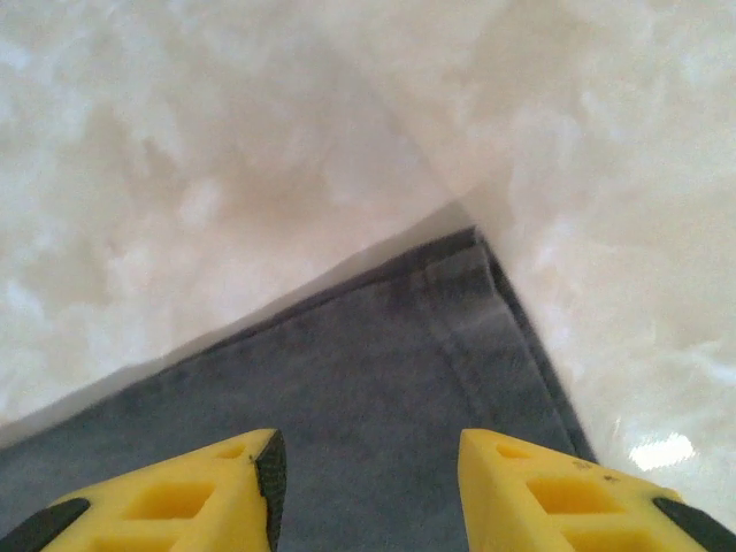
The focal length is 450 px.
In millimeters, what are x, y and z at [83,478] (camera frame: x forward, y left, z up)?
(173, 110, -77)

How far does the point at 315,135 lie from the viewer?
13.5 cm

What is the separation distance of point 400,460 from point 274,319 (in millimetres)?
63

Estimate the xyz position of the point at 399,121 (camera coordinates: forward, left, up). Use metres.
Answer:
(0.130, -0.009, 0.046)

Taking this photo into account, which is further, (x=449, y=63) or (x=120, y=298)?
(x=120, y=298)

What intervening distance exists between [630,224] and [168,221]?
140 millimetres

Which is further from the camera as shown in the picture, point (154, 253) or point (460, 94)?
point (154, 253)

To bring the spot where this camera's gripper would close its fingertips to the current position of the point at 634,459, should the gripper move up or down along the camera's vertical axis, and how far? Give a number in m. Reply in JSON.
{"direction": "down", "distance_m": 0.020}

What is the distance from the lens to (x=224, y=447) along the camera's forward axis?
8.1cm

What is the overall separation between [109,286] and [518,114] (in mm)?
143

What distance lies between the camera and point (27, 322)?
0.538 feet

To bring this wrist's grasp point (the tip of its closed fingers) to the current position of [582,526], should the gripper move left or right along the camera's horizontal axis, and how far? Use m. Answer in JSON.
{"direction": "right", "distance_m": 0.027}

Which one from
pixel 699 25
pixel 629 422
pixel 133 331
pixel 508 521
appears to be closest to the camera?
pixel 508 521

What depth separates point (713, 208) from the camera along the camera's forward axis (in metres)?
0.121

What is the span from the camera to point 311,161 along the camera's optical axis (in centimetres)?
13.6

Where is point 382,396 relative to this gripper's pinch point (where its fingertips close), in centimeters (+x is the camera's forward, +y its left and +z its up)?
(5.4, -0.4, -0.2)

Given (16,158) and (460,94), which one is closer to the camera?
(460,94)

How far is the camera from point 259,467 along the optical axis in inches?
3.01

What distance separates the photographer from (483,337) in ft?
0.448

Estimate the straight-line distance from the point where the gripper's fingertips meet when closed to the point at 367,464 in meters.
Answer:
0.065

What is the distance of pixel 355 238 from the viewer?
0.139 m

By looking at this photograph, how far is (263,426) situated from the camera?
15.6 cm

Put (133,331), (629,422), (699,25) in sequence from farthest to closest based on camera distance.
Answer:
(133,331)
(629,422)
(699,25)

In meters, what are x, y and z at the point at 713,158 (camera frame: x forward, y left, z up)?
(0.119, -0.092, 0.033)

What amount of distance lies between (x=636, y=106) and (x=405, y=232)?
7.1cm

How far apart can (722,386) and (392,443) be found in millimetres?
99

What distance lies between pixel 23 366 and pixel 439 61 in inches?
7.13
